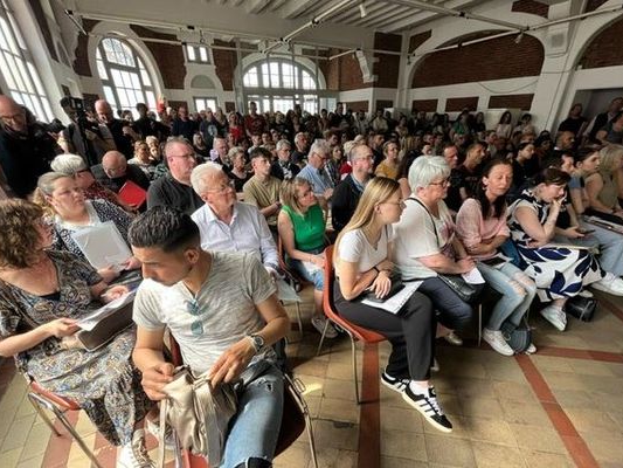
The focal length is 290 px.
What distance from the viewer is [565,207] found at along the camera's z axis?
2.40 metres

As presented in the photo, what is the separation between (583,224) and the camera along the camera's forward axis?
2.74 m

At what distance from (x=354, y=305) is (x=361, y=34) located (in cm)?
961

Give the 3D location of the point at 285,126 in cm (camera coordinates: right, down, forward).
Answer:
(-68, -294, 816)

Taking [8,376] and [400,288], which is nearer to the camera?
[400,288]

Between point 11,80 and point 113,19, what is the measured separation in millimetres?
2563

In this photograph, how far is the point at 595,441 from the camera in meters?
1.48

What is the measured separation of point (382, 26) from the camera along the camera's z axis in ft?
28.6

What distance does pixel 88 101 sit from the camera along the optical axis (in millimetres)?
8605

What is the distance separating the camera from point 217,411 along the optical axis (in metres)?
0.98

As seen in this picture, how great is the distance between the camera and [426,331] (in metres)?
1.53

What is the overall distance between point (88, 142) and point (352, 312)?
167 inches

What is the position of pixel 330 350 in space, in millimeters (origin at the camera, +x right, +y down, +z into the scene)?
(145, 862, 2181)

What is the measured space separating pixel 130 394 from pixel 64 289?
0.54 m

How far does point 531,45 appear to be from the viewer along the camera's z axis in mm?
7053

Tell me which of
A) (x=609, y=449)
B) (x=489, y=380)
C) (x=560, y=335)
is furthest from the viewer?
(x=560, y=335)

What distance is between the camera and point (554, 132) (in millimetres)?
6815

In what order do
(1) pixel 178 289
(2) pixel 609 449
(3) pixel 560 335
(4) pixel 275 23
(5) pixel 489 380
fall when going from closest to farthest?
(1) pixel 178 289
(2) pixel 609 449
(5) pixel 489 380
(3) pixel 560 335
(4) pixel 275 23

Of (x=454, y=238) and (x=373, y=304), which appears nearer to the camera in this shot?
(x=373, y=304)

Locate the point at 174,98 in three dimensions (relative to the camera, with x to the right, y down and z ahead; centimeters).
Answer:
(-552, -549, 1233)

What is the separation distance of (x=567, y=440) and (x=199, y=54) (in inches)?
578

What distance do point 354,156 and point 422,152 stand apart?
252cm
